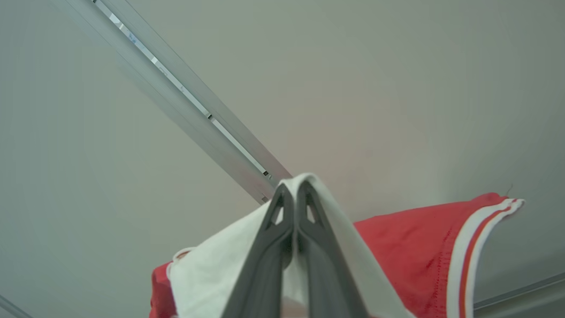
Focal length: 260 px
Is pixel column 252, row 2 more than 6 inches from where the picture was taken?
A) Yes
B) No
A
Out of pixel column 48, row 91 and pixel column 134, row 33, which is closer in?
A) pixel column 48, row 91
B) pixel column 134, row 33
B
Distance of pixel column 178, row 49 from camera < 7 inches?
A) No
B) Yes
A
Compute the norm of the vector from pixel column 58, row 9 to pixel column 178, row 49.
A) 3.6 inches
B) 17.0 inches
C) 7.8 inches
C
